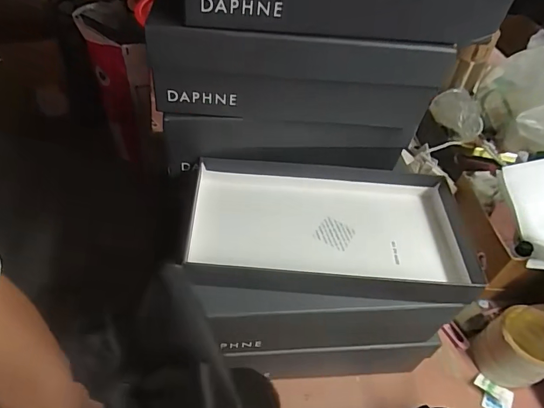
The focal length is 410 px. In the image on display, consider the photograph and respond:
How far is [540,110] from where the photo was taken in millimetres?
715

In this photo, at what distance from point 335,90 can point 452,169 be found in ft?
1.320

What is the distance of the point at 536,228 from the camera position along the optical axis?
614 millimetres

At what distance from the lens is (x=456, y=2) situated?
39.5cm

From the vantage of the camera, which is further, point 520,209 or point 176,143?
point 520,209

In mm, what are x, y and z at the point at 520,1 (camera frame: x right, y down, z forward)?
(1212, -984, 2184)

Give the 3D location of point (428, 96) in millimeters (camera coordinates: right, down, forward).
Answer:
(164, -112, 455)

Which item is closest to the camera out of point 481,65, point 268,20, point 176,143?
point 268,20

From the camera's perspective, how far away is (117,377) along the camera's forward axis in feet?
0.608

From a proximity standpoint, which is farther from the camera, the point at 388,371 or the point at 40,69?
the point at 40,69

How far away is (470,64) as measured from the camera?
0.843 meters

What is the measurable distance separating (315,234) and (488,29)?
25.9cm

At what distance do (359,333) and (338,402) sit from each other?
13.7 centimetres

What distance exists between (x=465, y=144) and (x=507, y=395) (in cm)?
42.7

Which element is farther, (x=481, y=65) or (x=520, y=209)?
(x=481, y=65)

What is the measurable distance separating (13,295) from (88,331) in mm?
229

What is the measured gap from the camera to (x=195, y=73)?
16.34 inches

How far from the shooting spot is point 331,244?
1.555 ft

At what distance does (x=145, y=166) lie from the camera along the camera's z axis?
5.956ft

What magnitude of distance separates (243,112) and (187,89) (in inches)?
2.65

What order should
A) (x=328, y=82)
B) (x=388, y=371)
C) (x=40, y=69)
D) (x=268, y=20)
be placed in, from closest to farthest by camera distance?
(x=268, y=20) < (x=328, y=82) < (x=388, y=371) < (x=40, y=69)

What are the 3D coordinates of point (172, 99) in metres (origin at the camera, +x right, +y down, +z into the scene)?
(-0.107, -0.111, 0.440)

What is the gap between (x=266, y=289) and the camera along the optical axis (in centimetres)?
42.2
